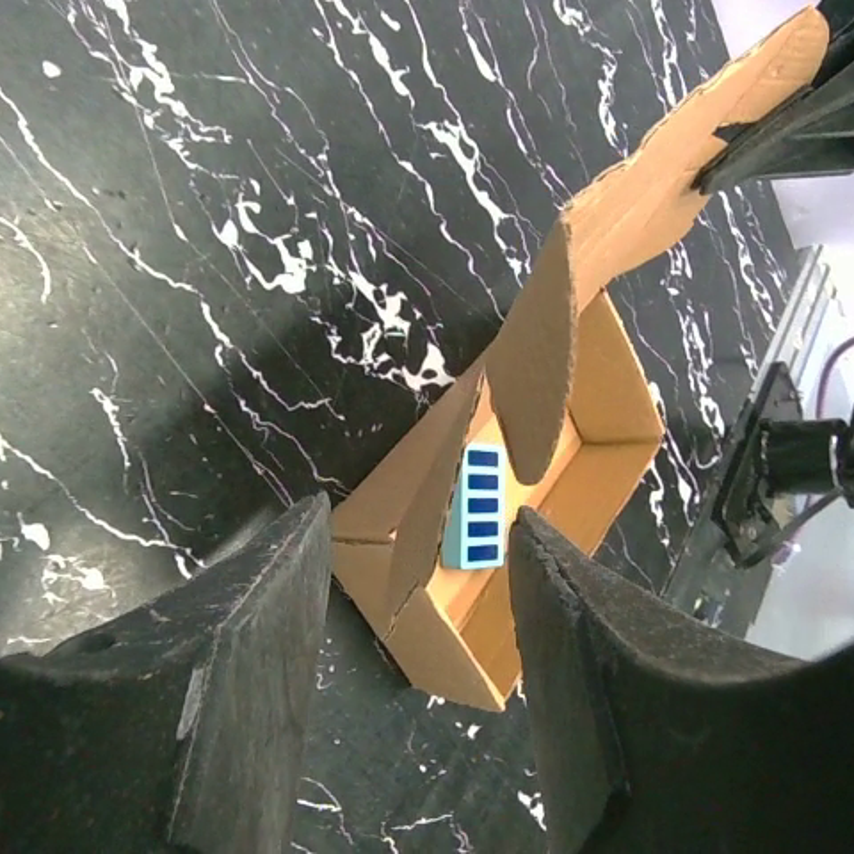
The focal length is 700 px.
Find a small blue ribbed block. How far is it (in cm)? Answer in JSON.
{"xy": [475, 532], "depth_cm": 31.9}
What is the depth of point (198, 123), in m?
0.254
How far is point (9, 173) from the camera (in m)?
0.210
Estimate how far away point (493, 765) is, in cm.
34.2
